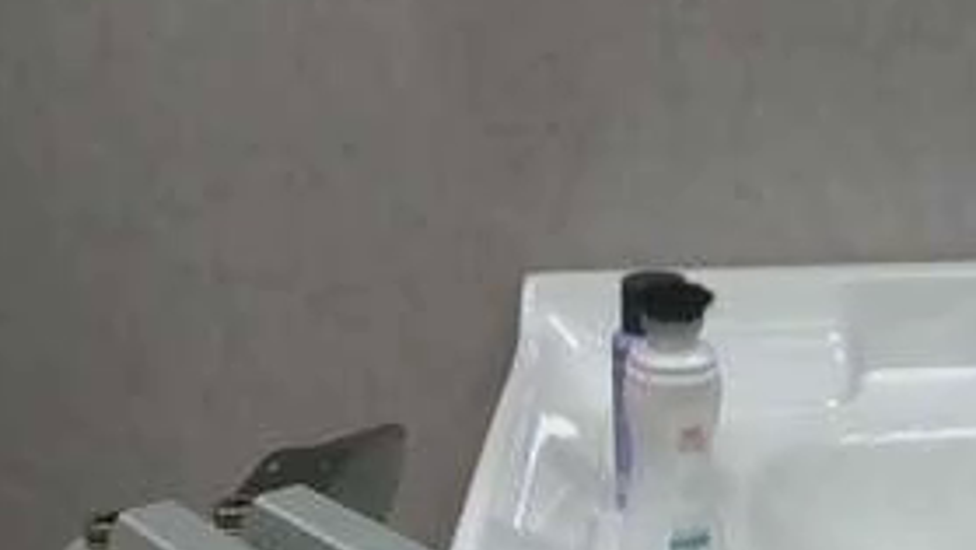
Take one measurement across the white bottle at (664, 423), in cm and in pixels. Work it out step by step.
Actual size ≈ 3.9 cm
Opposite edges: (627, 423), (718, 423)
Apparent size = 718 − 627 = 91 px
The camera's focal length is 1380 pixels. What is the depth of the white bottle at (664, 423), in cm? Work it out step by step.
Distance = focal length × actual size ÷ apparent size = 1380 × 3.9 ÷ 91 = 59.1 cm
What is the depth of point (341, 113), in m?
0.904
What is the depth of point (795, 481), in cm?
79.0
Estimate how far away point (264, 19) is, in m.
0.895
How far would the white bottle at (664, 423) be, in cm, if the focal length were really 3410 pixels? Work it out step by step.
Distance = focal length × actual size ÷ apparent size = 3410 × 3.9 ÷ 91 = 146.1 cm
